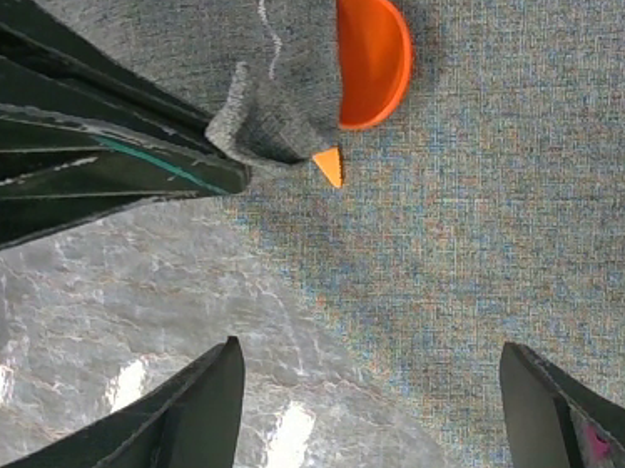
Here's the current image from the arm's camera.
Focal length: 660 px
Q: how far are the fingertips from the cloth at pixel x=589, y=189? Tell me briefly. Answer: The separation between the fingertips and the cloth at pixel x=589, y=189 measures 99 millimetres.
